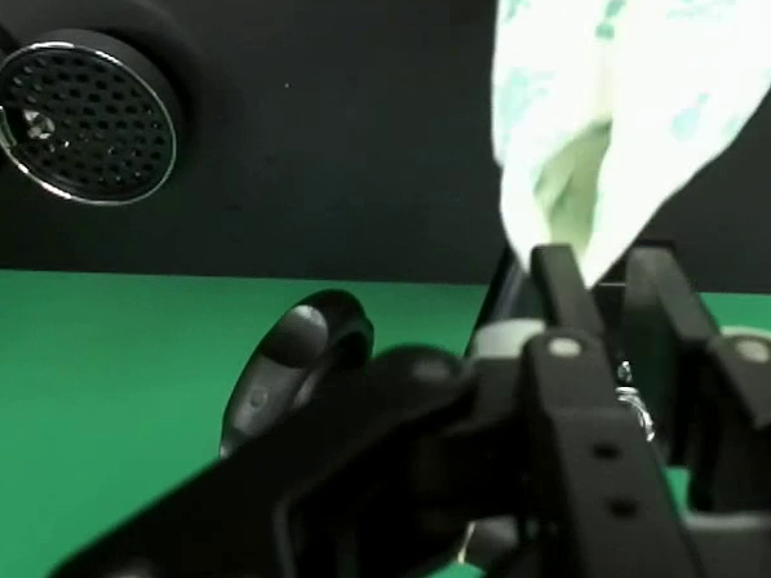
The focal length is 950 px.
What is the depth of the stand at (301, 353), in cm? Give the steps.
True size ≈ 5.4 cm
Endpoints: (228, 404), (364, 310)
Size in the image = √((364 − 228)² + (404 − 310)²) = 165 px
Depth = focal length × true size / size in the image = 950 × 5.4 / 165 = 31.1 cm
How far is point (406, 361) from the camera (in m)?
0.120
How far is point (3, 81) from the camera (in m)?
0.439
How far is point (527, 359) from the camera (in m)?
0.125
